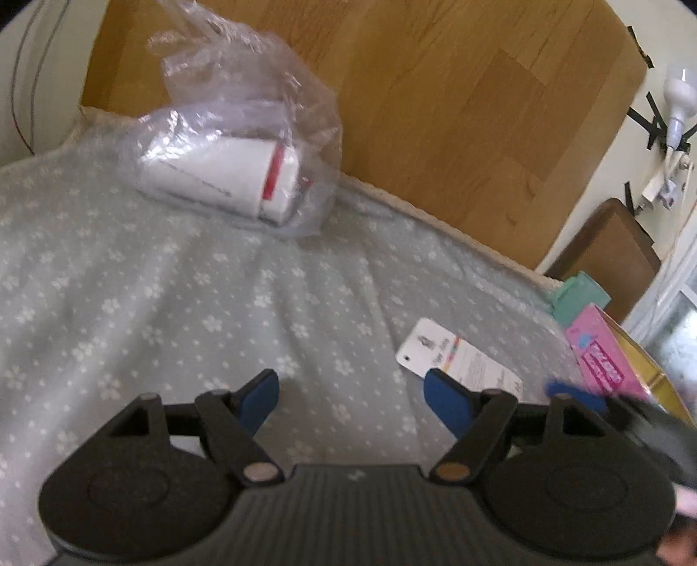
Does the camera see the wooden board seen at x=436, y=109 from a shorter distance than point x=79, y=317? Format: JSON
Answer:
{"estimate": false}
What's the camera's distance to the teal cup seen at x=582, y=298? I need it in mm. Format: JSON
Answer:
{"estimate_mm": 456}
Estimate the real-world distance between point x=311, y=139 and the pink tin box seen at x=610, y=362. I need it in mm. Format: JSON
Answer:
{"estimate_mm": 444}
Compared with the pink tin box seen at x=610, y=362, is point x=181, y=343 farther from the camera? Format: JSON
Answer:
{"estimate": false}
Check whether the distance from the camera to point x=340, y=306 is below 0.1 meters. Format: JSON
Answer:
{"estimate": false}
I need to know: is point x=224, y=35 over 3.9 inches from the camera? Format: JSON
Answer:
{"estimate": true}
